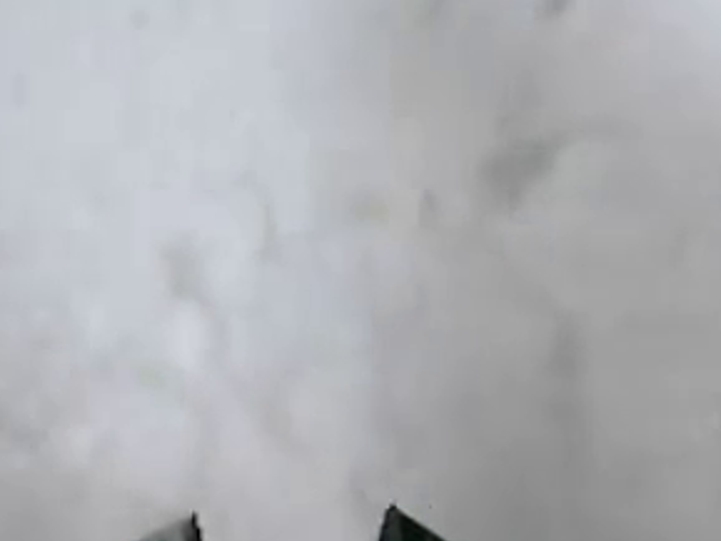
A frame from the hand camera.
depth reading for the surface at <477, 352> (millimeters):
181
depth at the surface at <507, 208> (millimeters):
189
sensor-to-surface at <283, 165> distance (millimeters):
199
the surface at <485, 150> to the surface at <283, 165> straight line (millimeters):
34
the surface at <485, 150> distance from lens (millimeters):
193
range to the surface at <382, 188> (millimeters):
194
